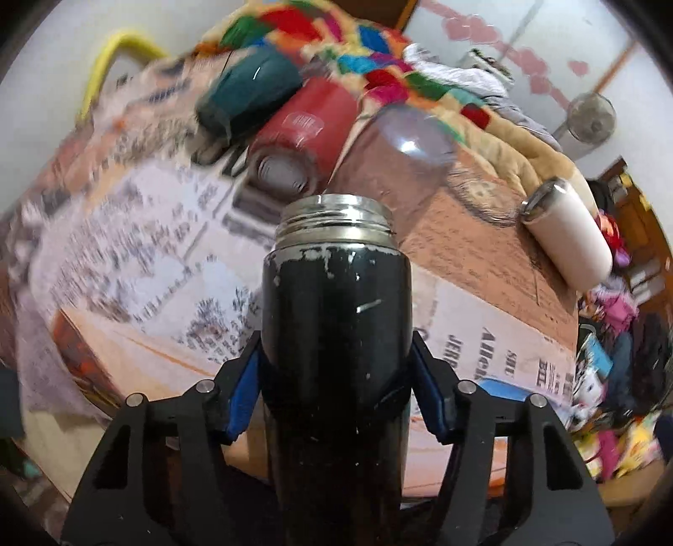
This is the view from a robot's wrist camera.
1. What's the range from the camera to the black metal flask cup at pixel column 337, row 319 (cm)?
8.3 centimetres
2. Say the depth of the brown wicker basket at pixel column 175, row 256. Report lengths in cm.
can't see any brown wicker basket
